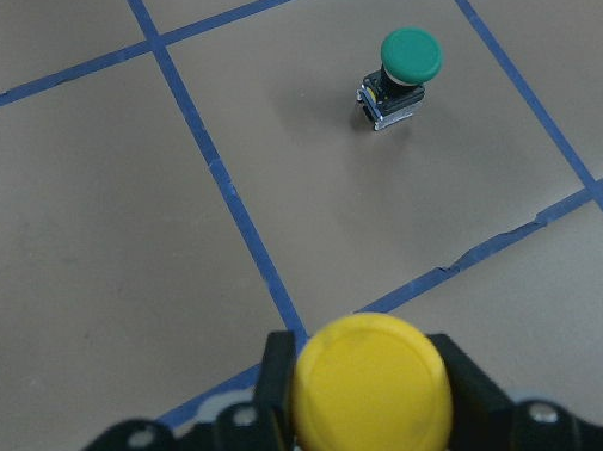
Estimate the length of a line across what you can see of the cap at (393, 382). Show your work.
True size: about 3.7 cm
Edge pixels: (294, 382), (448, 382)
Size in pixels = 448 - 294 = 154 px
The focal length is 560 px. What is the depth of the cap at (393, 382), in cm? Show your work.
Depth = focal length * true size / size in pixels = 560 * 3.7 / 154 = 13.5 cm
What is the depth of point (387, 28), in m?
0.435
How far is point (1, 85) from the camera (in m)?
0.384
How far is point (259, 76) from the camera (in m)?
0.408
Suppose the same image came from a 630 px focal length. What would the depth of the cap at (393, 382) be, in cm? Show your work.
Depth = focal length * true size / size in pixels = 630 * 3.7 / 154 = 15.1 cm
